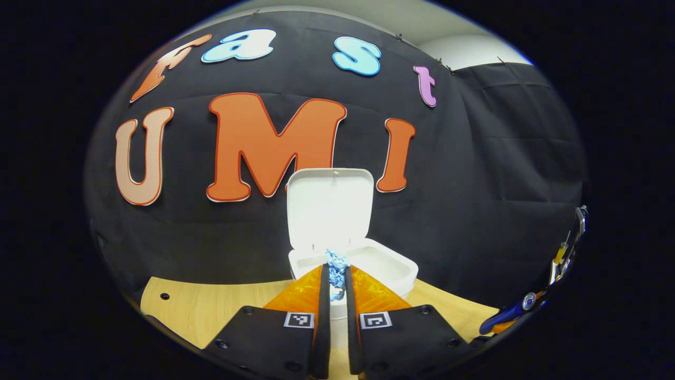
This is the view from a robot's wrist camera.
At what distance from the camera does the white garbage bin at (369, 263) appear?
0.365 meters, roughly.
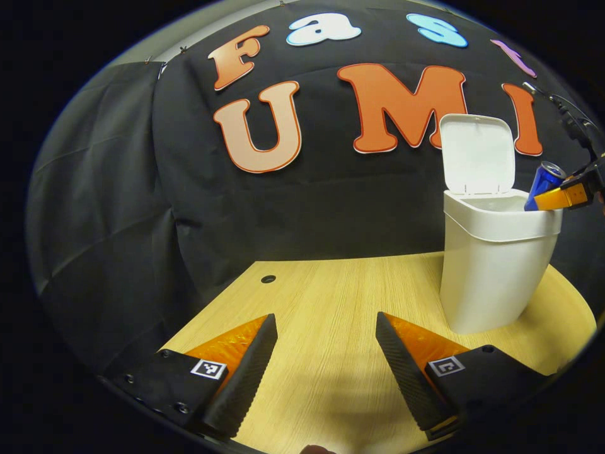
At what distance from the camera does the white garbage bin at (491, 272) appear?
0.191 meters, roughly.
